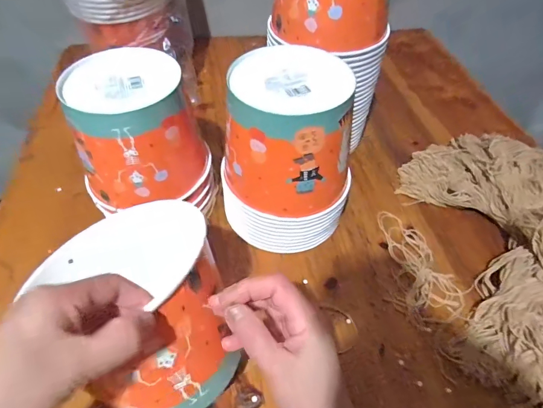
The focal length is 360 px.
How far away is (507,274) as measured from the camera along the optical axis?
428mm

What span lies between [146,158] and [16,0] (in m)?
0.752

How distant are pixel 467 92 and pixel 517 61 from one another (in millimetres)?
847

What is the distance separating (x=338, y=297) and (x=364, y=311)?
3.3 cm

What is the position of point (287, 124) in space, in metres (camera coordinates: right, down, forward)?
(0.015, -0.075, 0.341)

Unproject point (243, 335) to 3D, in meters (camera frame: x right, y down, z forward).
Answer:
(-0.020, 0.094, 0.259)

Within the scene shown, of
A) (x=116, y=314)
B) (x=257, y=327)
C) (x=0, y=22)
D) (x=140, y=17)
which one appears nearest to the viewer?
(x=116, y=314)

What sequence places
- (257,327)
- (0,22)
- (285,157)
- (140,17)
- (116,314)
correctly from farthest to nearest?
(0,22)
(140,17)
(285,157)
(257,327)
(116,314)

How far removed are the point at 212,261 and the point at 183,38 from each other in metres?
0.505

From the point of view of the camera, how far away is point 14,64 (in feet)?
3.019

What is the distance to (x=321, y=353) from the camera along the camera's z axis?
0.257 metres

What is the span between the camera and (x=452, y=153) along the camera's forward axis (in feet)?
1.913

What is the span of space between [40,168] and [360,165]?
0.486 m

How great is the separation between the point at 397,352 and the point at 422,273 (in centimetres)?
10.7

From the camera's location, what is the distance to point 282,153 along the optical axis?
1.186ft

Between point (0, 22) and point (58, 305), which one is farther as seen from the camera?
point (0, 22)

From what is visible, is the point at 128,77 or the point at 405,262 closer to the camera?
the point at 128,77

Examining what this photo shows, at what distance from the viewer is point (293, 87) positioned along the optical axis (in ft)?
1.251

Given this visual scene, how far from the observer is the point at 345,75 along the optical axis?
38.0 cm

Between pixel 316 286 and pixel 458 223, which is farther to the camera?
pixel 458 223

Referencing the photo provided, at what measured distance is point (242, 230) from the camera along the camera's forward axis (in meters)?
0.493

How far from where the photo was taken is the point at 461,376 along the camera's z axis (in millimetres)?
382

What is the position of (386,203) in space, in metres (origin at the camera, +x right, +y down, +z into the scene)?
(0.168, -0.001, 0.532)
